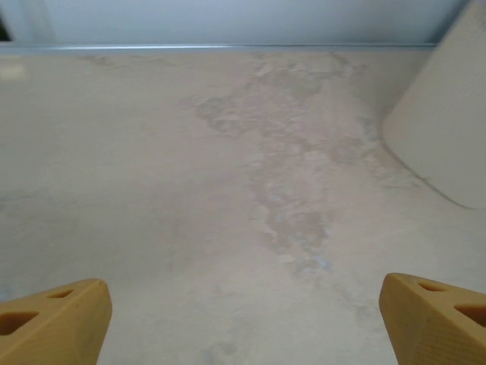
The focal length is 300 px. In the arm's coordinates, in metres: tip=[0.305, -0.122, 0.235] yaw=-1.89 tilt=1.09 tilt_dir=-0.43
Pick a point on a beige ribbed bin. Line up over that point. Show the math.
Beige ribbed bin: pixel (434, 129)
Where the gripper would land: (192, 356)
Offset right in the image ≈ 0.296 m
Offset up in the image ≈ 0.265 m
Image right, in the arm's axes = (cos(yaw), sin(yaw)) = (cos(-1.89), sin(-1.89)) = (-0.314, -0.949)
Image up, in the arm's axes = (-sin(yaw), cos(yaw)) = (0.949, -0.314)
Move = offset right × image right + offset up × image up = 0.296 × (-0.314, -0.949) + 0.265 × (0.949, -0.314) = (0.159, -0.364) m
New position = tip + move = (0.305, -0.122) + (0.159, -0.364) = (0.464, -0.486) m
Length of the move = √(0.159² + (-0.364)²) = 0.397 m
Lined up to begin with (within 0.02 m)? 0.397 ≥ 0.02, so no
